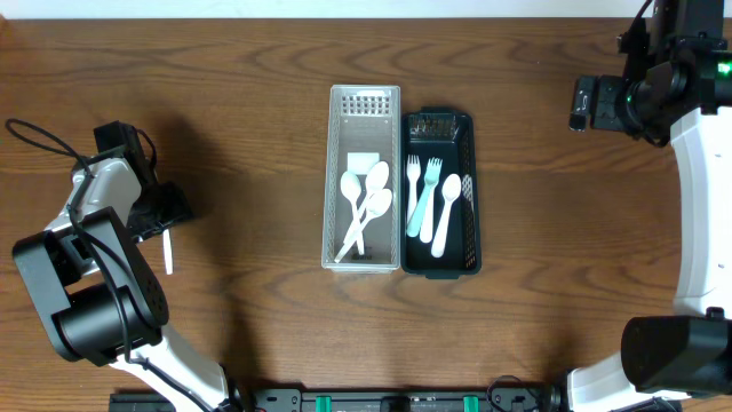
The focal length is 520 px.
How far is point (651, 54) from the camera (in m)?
0.549
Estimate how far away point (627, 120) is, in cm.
61.5
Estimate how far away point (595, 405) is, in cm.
61.6
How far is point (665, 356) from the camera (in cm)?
43.4
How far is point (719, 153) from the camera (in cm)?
43.7
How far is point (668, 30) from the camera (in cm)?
53.1
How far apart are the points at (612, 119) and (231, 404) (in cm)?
60.5
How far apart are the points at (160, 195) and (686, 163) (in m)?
0.685
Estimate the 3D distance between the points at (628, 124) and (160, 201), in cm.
65.6
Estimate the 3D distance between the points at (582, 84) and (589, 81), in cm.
0.9
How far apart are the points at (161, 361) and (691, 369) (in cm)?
50.2
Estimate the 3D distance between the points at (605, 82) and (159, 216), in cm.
66.2
